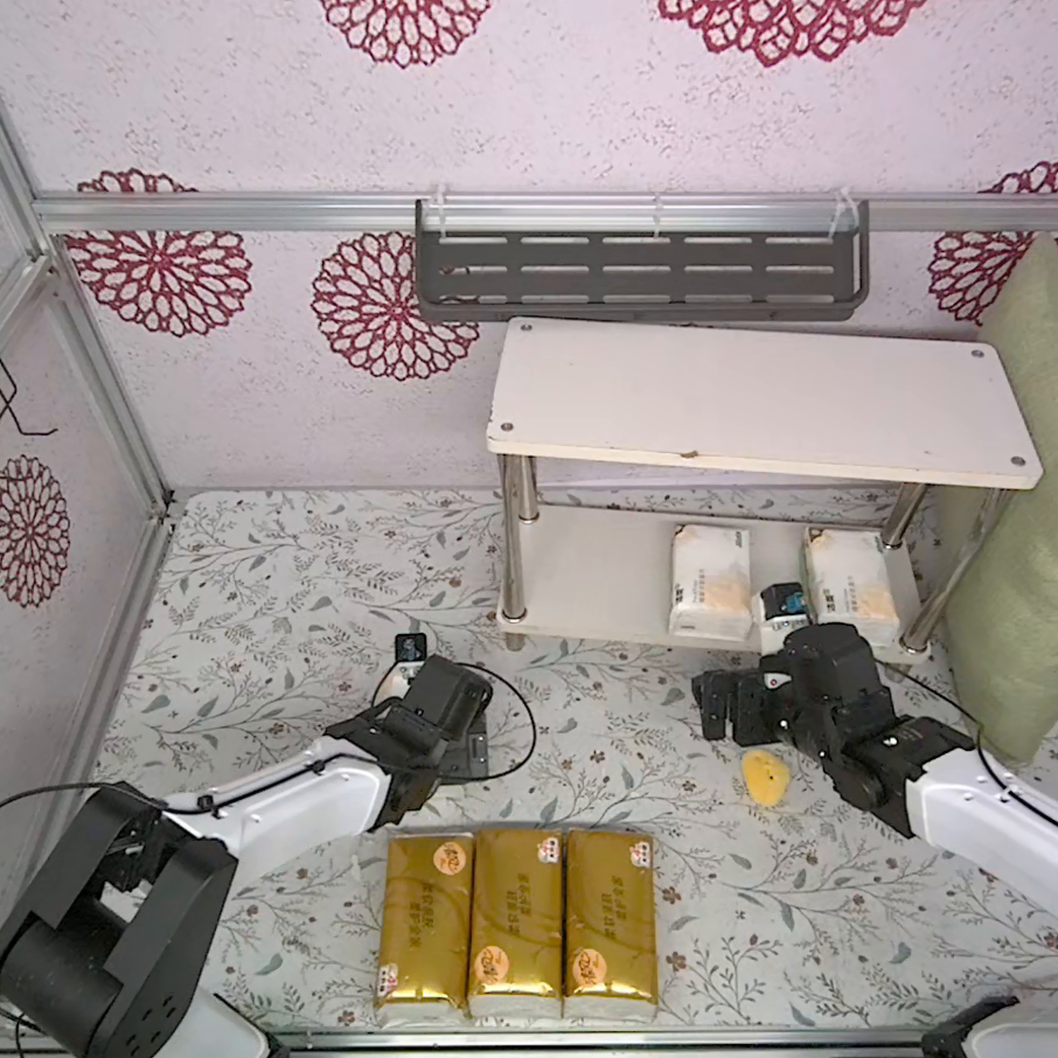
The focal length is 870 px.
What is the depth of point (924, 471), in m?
0.777
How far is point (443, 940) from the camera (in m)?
0.782
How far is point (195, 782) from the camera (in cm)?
95.9
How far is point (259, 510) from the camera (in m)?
1.230
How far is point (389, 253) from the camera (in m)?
1.009
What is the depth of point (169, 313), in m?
1.058
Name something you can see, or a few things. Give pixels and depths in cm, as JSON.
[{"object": "green pillow", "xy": [1050, 569], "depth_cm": 77.5}]
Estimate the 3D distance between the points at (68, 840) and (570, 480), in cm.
91.1
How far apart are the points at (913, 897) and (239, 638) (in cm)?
81.6
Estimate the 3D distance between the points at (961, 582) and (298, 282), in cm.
81.7
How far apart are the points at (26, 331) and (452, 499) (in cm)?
54.9
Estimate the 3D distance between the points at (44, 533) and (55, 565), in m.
0.043
